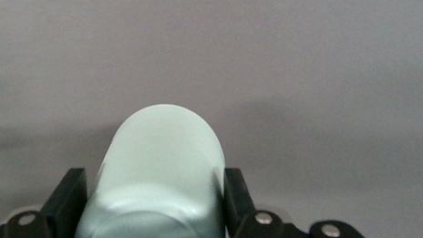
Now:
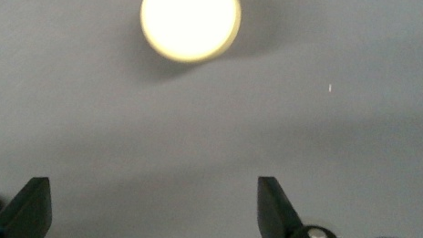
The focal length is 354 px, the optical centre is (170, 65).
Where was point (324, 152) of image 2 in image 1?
[245, 18]
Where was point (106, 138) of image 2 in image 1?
out of view
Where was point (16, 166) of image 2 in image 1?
out of view
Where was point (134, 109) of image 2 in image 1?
out of view
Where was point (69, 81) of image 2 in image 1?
out of view
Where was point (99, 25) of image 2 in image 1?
out of view
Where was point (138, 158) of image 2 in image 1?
[57, 12]
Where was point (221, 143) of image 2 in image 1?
[141, 1]
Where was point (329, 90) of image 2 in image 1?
out of view
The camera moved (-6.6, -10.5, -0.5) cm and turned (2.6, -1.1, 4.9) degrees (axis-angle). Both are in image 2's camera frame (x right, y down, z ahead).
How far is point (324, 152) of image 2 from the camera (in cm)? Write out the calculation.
Same point in image 1: (245, 18)
Lens distortion: small
Without the rotation = (245, 18) rotated by (-2.6, 1.1, -4.9) degrees = (248, 28)
Disparity in y = 28 - 152 = -124 px
Pixels from centre = 28 - 65 = -37 px
Depth = (focal length * move down - pixels from centre * move ahead) / disparity = (354 * (-10.5) - (-37) * (-0.5)) / (-124) = (-3717 - 18.5) / (-124) = -3735.5 / (-124) = 30.1 cm
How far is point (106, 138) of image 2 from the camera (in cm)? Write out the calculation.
Same point in image 1: out of view, so can't triangulate
Estimated depth ~ 31.3 cm
